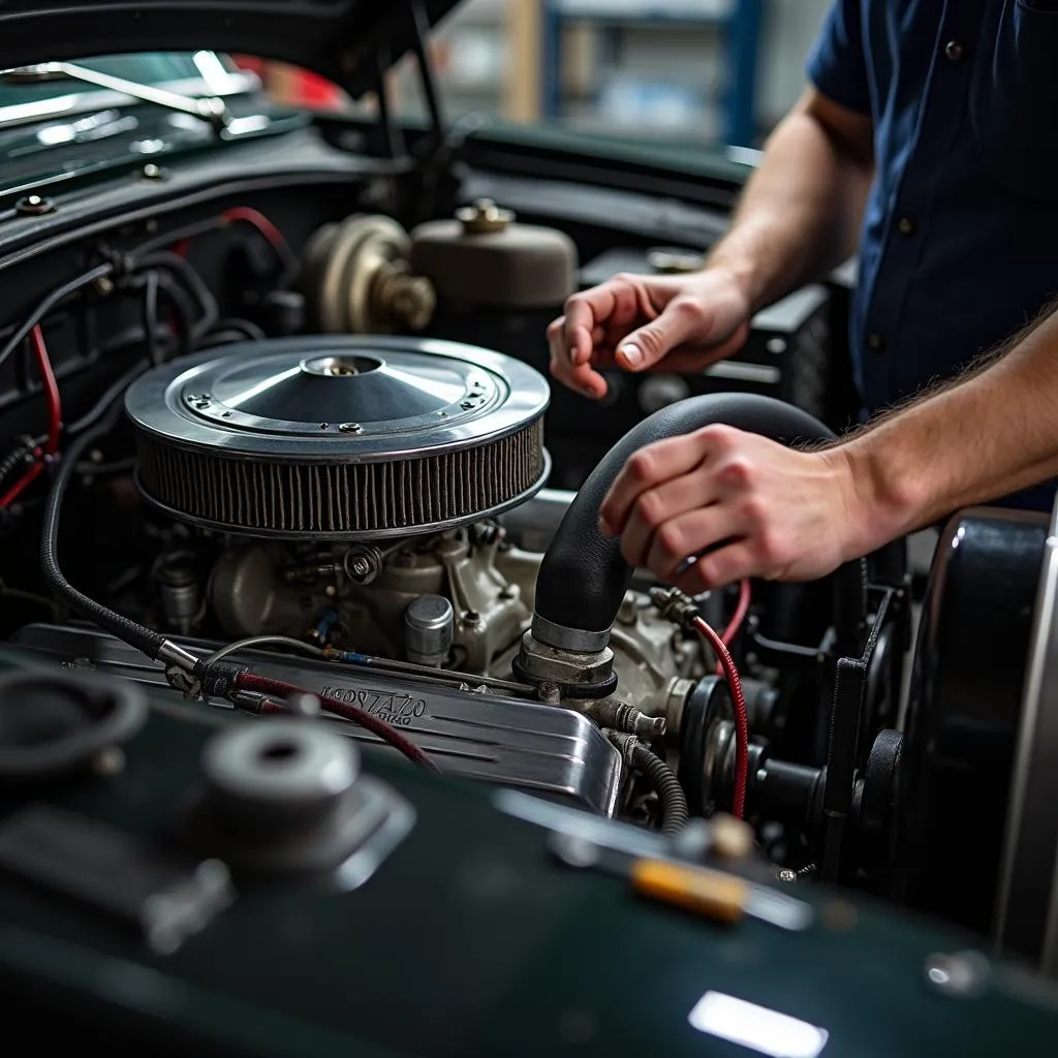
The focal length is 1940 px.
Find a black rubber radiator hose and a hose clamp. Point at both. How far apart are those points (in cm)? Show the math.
Black rubber radiator hose: pixel (600, 559), depth ~ 143.6 cm
Hose clamp: pixel (568, 635), depth ~ 144.9 cm
Gap across the image ~ 6.2 cm
Depth gap = 144.9 - 143.6 = 1.3 cm
Total distance = sqrt(gap across the image**2 + depth gap**2) = sqrt(6.2**2 + 1.3**2) = 6.3 cm
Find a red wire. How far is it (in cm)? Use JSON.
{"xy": [739, 716], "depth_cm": 147.1}
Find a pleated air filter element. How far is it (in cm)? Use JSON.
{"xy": [338, 435], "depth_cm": 148.7}
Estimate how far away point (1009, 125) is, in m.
1.686
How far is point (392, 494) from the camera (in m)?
1.471
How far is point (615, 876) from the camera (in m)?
1.071
